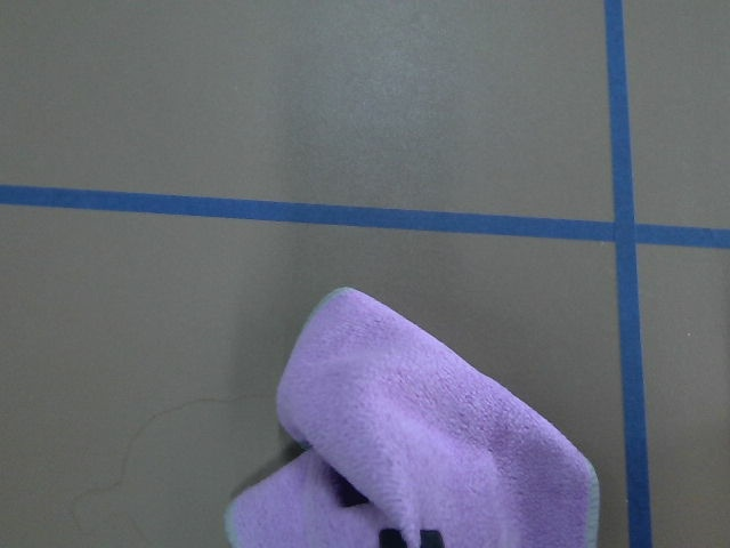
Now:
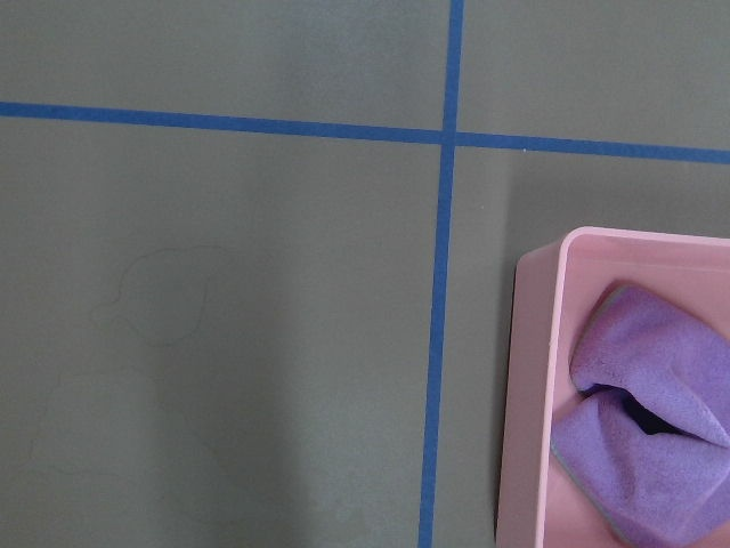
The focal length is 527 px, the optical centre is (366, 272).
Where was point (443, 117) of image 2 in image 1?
[613, 203]
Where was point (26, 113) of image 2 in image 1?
[15, 201]
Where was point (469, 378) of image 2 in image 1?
out of view
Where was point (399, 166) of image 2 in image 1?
[555, 273]
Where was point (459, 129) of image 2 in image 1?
[639, 220]
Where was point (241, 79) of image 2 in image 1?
[321, 154]
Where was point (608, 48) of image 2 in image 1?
out of view
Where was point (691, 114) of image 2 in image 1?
out of view
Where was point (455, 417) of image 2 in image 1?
out of view
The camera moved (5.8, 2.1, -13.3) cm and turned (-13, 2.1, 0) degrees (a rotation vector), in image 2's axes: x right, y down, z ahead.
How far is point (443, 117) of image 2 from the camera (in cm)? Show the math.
In image 1: (613, 203)
Lens distortion: small
With the camera's turn undone = (613, 203) rotated by (13, -2.1, 0) degrees = (603, 78)
Disparity in x = 603 - 443 = 160 px
Pixels from centre = 603 - 366 = 237 px
Depth = (focal length × move right - pixels from centre × move ahead) / disparity = (527 × 5.8 - 237 × (-13.3)) / 160 = (3056.6 - (-3152.1)) / 160 = 6208.7 / 160 = 38.8 cm
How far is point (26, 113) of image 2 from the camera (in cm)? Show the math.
In image 1: (15, 201)
Lens distortion: small
With the camera's turn undone = (15, 201) rotated by (13, -2.1, 0) degrees = (-36, 69)
Disparity in x = -36 - 26 = -62 px
Pixels from centre = -36 - 366 = -402 px
Depth = (focal length × move right - pixels from centre × move ahead) / disparity = (527 × 5.8 - (-402) × (-13.3)) / (-62) = (3056.6 - 5346.6) / (-62) = -2290 / (-62) = 36.9 cm
